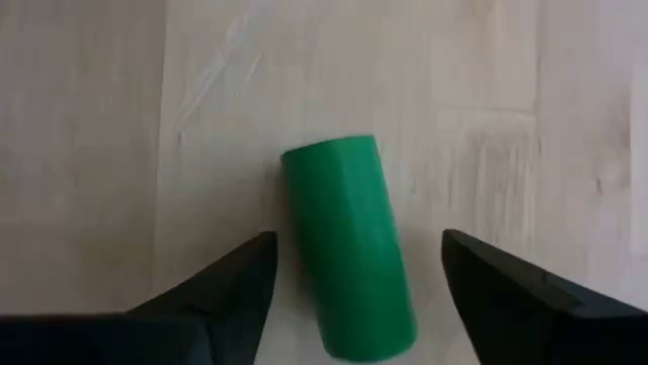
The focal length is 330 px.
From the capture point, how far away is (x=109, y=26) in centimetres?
10.0

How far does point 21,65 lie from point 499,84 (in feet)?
0.53

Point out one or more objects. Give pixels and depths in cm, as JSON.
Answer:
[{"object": "green cylinder", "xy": [349, 242], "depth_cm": 9.0}]

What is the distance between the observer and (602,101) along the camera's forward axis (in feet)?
0.45

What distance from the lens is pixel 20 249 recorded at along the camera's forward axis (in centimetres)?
9.5

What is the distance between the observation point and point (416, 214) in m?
0.12

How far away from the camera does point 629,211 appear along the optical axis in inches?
5.47

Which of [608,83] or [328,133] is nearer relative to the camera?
[328,133]

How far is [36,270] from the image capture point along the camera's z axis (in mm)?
96

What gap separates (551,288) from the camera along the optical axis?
0.06 metres

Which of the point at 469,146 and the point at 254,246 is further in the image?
the point at 469,146

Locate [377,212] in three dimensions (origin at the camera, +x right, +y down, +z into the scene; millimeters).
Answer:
(14, 8, 91)

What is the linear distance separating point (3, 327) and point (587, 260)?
6.88 inches

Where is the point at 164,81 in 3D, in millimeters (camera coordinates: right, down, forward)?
(-51, -33, 103)

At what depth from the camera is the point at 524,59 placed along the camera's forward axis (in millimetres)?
130

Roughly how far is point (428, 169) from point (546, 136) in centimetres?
5.4

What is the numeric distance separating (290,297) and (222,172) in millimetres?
47

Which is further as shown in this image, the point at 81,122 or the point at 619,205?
the point at 619,205
